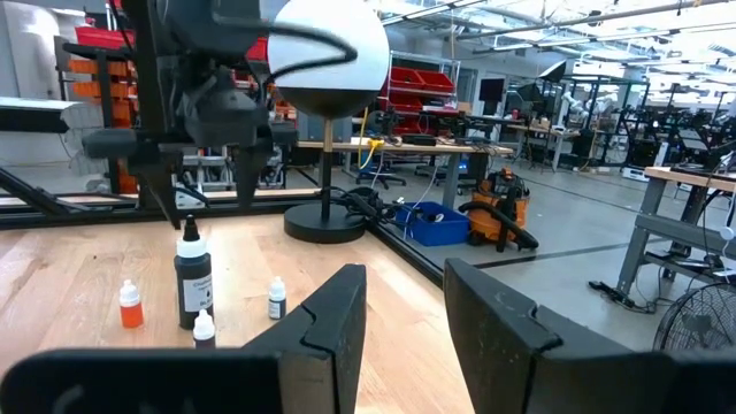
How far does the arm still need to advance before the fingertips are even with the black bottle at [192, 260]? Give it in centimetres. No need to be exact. 23
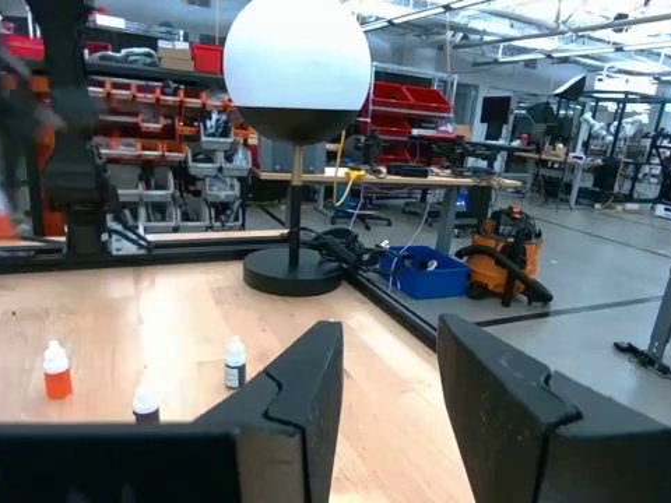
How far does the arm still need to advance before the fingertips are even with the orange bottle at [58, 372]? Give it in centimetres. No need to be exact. 23
